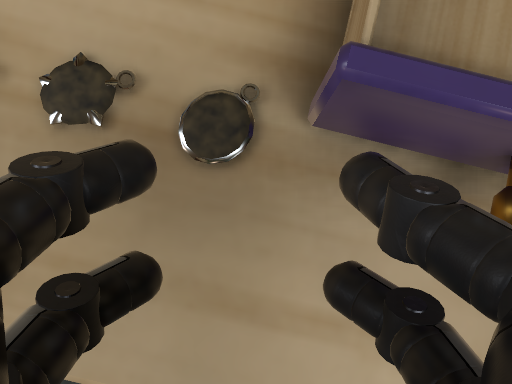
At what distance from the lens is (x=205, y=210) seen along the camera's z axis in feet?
0.72

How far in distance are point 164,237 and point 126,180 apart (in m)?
0.11

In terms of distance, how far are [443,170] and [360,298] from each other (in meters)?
0.12

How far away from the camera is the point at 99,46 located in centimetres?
22.7

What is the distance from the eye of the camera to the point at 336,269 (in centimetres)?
13.9

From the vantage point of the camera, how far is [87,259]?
21.5 centimetres

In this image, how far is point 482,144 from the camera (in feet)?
0.60

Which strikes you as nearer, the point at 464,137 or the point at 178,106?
the point at 464,137

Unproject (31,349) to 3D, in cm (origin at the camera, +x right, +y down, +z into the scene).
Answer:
(-5.1, 3.6, 10.1)

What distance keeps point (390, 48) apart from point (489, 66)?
0.05 m

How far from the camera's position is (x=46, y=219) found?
9.3 cm

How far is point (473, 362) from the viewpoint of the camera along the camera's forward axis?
0.10 metres

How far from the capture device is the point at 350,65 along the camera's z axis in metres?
0.15

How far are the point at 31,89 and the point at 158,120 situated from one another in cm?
6.5

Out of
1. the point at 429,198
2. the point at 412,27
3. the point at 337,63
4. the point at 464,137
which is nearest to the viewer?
the point at 429,198

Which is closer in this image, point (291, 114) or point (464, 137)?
point (464, 137)

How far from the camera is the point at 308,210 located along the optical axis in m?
0.22

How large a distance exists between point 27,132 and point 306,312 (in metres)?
0.16

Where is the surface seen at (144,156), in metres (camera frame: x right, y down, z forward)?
(-0.030, -0.009, 0.119)

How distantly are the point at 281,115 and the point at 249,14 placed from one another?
5.6cm

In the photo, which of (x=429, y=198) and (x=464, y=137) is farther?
(x=464, y=137)

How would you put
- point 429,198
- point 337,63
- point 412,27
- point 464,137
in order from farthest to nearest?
point 412,27 > point 464,137 > point 337,63 > point 429,198

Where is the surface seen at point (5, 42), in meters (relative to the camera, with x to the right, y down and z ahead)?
(-0.126, -0.075, 0.226)
